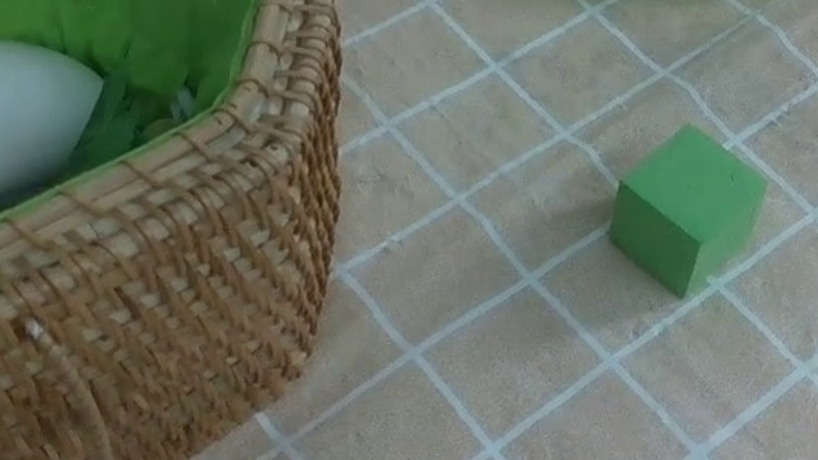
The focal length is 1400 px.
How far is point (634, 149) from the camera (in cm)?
51.9
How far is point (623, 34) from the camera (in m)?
0.556
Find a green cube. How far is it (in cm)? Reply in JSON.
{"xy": [690, 191], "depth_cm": 46.0}
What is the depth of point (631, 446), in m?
0.442
